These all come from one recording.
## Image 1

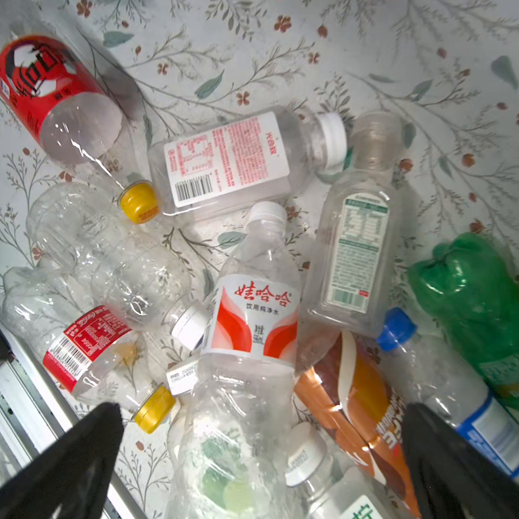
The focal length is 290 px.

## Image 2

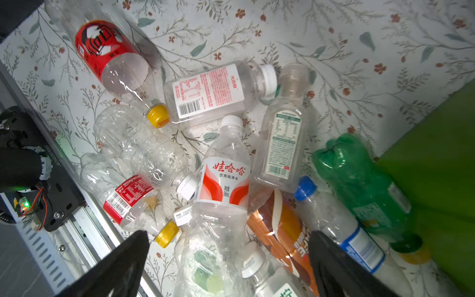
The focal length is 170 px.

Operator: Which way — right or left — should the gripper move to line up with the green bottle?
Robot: right
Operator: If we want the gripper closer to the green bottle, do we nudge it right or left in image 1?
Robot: right
